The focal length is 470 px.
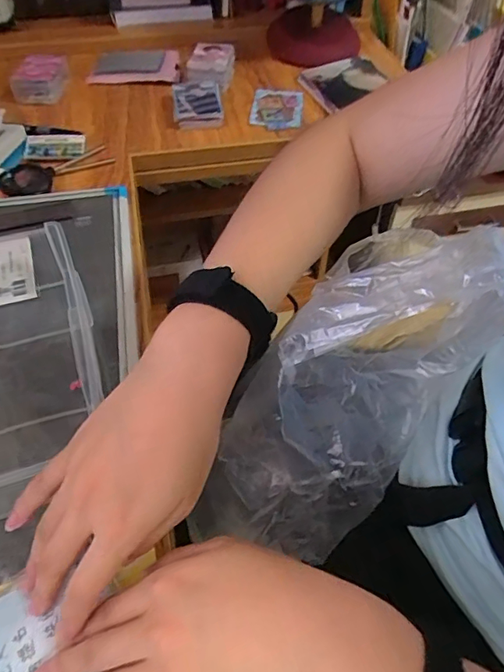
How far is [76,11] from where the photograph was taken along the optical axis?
0.816 metres

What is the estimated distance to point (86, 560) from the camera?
23.5 centimetres

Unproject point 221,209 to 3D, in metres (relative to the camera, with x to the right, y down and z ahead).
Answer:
(-0.070, -0.290, 1.084)

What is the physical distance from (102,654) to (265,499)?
0.149 metres

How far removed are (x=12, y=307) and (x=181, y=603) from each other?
31.3cm

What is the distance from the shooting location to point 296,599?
0.223 metres

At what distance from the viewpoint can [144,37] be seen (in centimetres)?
78.6

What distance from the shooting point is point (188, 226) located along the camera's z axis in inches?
52.61

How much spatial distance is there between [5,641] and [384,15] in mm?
1052

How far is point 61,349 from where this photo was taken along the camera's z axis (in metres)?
0.480

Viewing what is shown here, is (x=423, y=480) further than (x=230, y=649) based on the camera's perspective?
Yes

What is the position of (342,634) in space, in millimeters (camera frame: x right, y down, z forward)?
(41, 134, 214)

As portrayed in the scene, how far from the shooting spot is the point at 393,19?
0.896 meters

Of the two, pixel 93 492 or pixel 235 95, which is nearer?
pixel 93 492

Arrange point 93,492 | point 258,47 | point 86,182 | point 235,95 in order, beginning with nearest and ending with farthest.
point 93,492 → point 86,182 → point 235,95 → point 258,47

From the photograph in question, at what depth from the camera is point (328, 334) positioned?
26.1 centimetres

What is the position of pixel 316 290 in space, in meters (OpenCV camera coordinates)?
(0.038, -0.027, 0.284)

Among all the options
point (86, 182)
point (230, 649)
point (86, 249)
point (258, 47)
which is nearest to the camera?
point (230, 649)

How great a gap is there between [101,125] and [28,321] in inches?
13.04

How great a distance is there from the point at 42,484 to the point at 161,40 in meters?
0.772

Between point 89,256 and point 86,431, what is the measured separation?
10.38 inches

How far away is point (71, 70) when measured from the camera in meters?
0.714

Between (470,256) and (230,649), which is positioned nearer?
(230,649)
